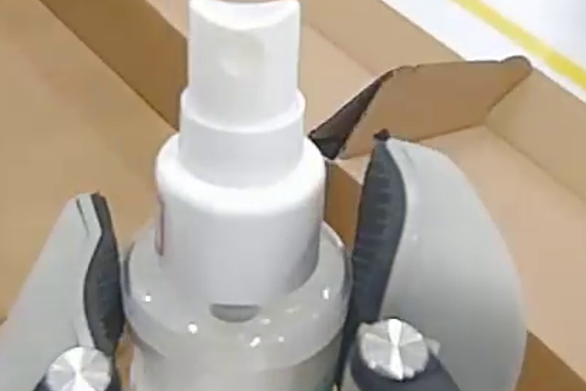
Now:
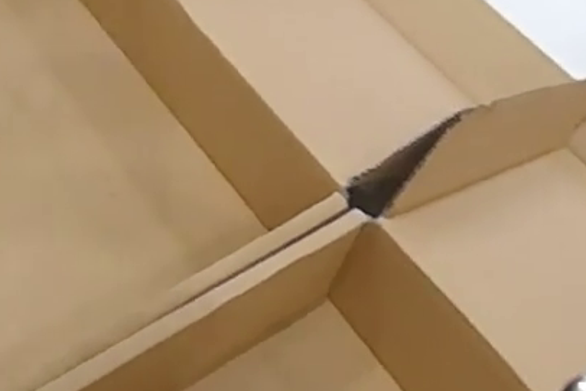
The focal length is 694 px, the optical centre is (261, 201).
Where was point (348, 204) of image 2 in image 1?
[315, 149]
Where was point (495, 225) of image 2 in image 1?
hidden
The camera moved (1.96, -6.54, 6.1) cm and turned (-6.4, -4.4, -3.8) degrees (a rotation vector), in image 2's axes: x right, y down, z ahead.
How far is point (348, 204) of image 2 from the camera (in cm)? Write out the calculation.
In image 1: (315, 149)
Lens distortion: small
With the camera's turn undone = (315, 149) rotated by (6.4, 4.4, 3.8) degrees = (376, 75)
Shift in y = 75 - 204 = -129 px
Pixels from centre = 75 - 201 = -126 px
Depth = (focal length * move down - pixels from centre * move ahead) / shift = (694 * (-6.54) - (-126) * 6.1) / (-129) = (-4538.76 - (-768.6)) / (-129) = -3770.16 / (-129) = 29.2 cm
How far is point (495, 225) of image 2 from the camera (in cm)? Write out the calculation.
In image 1: hidden, so can't triangulate
Depth by eye ~ 32.5 cm
